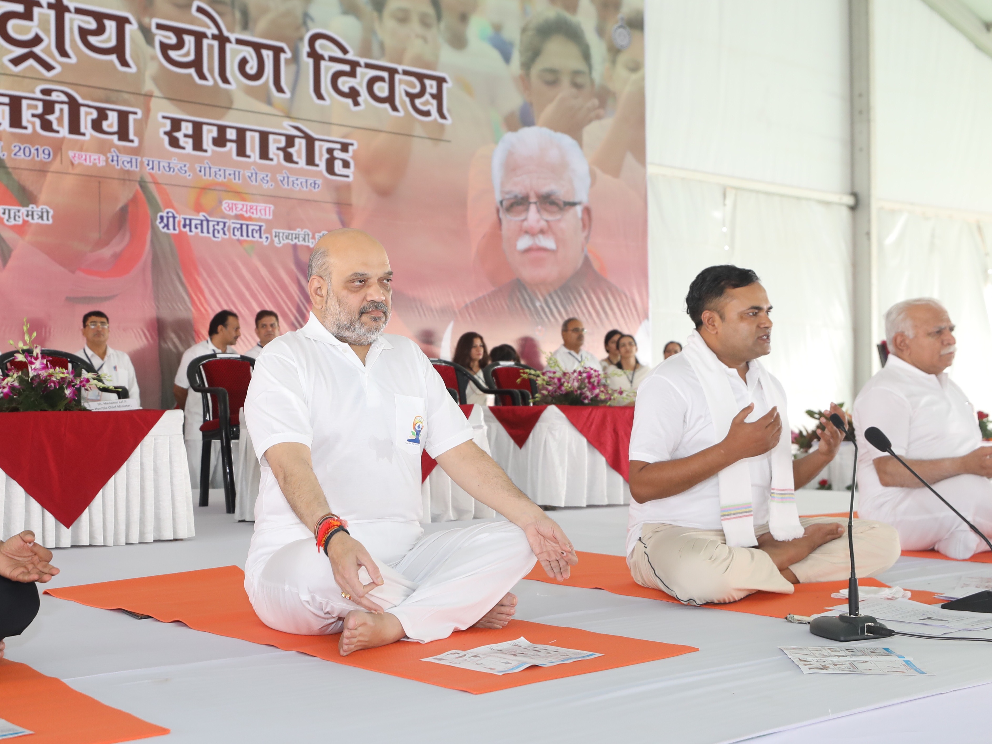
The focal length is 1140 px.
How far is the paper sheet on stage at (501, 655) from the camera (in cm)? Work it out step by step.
Edge pixels: (425, 660), (599, 654)
Physical size ≈ 35.1 cm
Size in pixels = √((599 − 425)² + (660 − 654)²) = 174 px
Depth = focal length × physical size / size in pixels = 1140 × 35.1 / 174 = 230.0 cm
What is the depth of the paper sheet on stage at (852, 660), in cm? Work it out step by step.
Edge pixels: (781, 647), (924, 672)
Physical size ≈ 27.5 cm
Size in pixels = √((924 − 781)² + (672 − 647)²) = 145 px
Depth = focal length × physical size / size in pixels = 1140 × 27.5 / 145 = 216.2 cm
